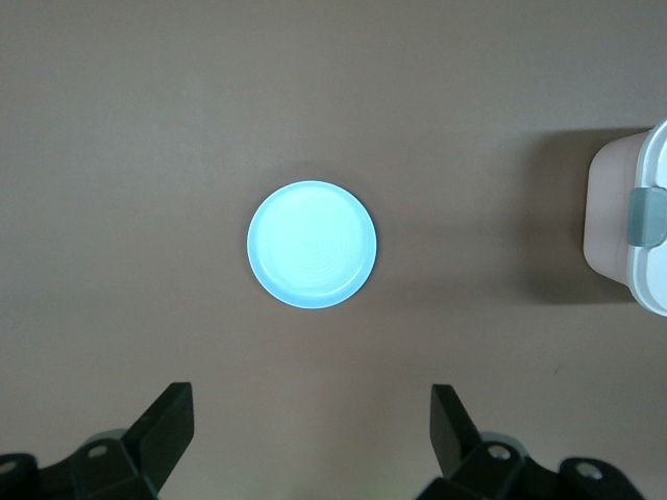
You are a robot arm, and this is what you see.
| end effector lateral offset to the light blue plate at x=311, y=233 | 2.8 centimetres to the left |
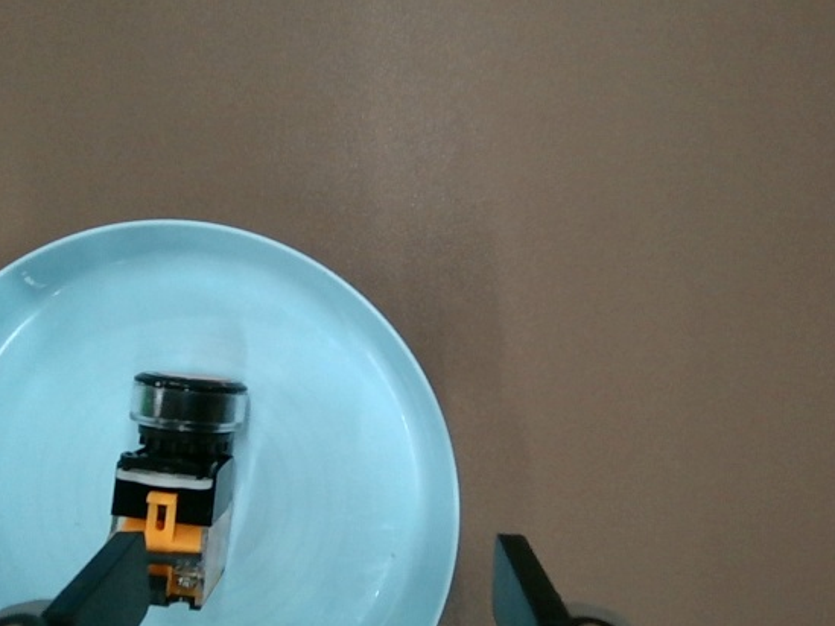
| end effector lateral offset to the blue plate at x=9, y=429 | 11.0 centimetres to the left |
